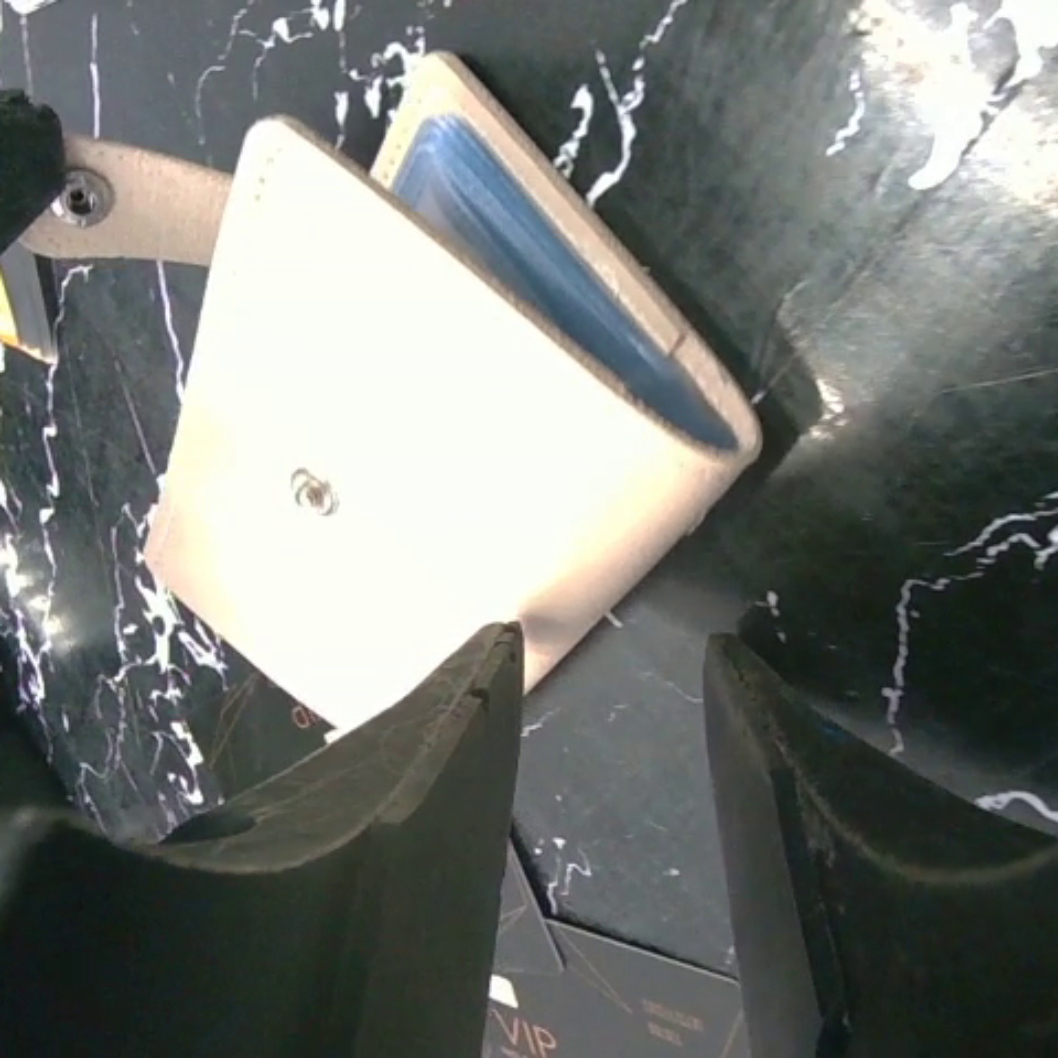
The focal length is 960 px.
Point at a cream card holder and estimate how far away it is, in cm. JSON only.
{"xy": [468, 428], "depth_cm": 13.3}
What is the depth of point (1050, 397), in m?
0.108
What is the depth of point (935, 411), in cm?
11.7
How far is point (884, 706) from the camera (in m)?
0.137
